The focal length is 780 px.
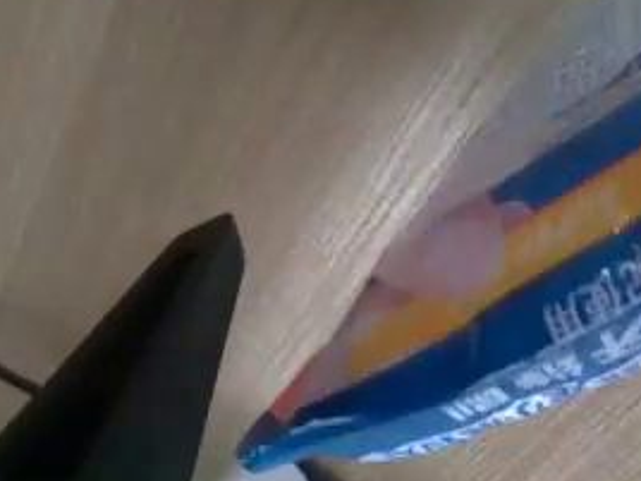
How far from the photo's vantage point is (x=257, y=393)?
0.28m

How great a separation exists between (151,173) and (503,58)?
0.13 meters

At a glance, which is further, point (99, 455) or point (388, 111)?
point (388, 111)

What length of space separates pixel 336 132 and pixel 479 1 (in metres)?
0.06

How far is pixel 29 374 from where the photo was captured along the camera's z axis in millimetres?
349

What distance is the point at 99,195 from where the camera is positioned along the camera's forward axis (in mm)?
297

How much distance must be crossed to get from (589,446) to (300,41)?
0.14 m

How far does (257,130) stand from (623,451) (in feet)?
0.48

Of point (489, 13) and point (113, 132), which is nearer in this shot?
point (489, 13)

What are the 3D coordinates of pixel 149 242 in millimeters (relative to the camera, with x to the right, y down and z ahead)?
(-57, 1, 290)

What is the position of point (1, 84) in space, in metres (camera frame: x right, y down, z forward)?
(-0.110, -0.054, 0.309)

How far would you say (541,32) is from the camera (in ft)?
0.64

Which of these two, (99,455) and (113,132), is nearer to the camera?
(99,455)

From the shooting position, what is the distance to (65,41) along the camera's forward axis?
28.6 centimetres

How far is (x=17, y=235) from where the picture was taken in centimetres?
32.7

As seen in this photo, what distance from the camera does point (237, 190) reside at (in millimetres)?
263

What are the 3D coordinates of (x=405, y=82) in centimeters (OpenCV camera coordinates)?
(2.4, -4.4, 22.0)

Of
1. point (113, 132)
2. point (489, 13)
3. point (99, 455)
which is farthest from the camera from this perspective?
point (113, 132)

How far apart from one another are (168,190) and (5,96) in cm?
7.5

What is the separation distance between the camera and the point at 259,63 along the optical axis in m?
0.24

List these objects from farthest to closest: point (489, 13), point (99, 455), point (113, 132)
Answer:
1. point (113, 132)
2. point (489, 13)
3. point (99, 455)

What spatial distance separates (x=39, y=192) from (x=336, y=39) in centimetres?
14.1

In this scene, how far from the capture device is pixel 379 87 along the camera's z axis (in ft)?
0.74
